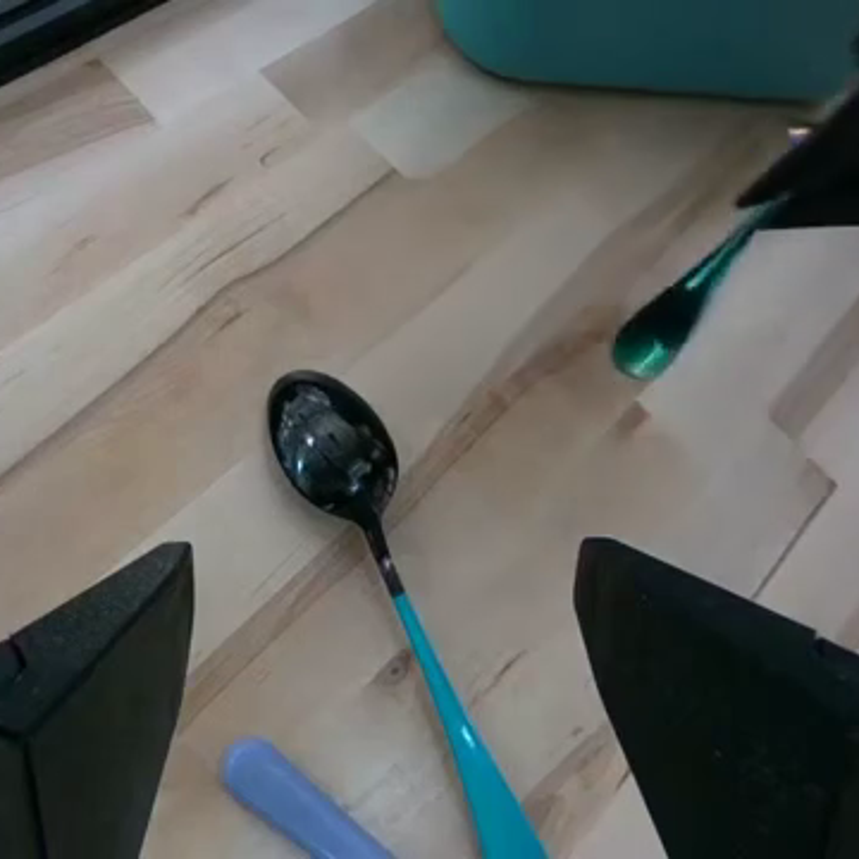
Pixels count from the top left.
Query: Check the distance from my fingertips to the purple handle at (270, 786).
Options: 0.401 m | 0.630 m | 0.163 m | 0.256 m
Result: 0.163 m
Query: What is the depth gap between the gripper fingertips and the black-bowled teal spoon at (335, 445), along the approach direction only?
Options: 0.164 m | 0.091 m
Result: 0.164 m
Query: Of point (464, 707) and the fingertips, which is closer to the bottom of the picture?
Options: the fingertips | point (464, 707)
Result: point (464, 707)
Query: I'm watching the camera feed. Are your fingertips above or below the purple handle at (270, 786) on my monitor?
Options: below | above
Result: above
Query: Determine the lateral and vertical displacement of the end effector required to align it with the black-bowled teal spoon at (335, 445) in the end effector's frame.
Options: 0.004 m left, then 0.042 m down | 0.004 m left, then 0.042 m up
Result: 0.004 m left, then 0.042 m down
